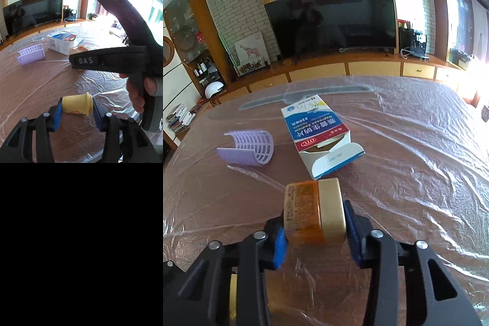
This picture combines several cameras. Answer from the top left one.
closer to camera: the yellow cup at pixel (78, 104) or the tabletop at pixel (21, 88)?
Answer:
The yellow cup
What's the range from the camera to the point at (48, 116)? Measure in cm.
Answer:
Approximately 6.8 cm
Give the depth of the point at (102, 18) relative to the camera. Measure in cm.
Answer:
Approximately 167.3 cm
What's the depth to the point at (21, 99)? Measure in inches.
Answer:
Approximately 4.6 in
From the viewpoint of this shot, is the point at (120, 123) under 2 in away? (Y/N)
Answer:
N
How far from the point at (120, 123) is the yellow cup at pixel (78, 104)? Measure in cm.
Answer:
Approximately 5.7 cm
